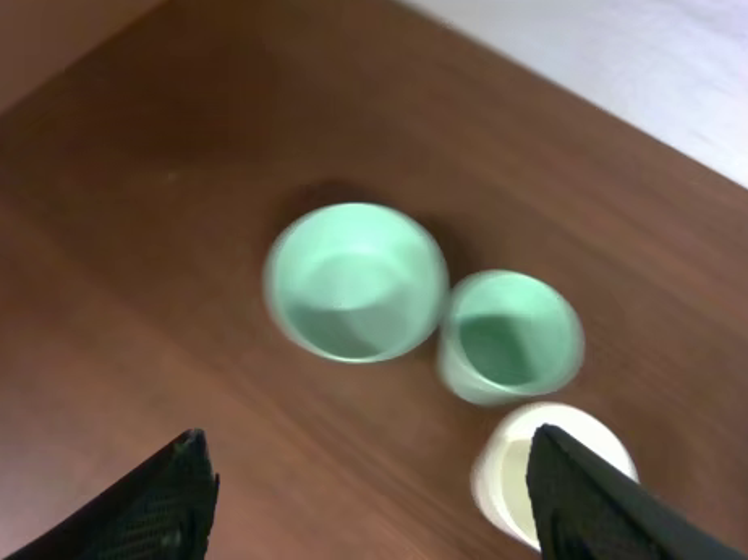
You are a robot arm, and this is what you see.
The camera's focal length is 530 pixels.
Q: How far ahead, along the approach direction, is the green cup seen at column 355, row 274 from the gripper fingers?
A: Roughly 30.1 cm.
Q: Do we move right or left to line up with the green cup seen at column 355, row 274?
A: Left.
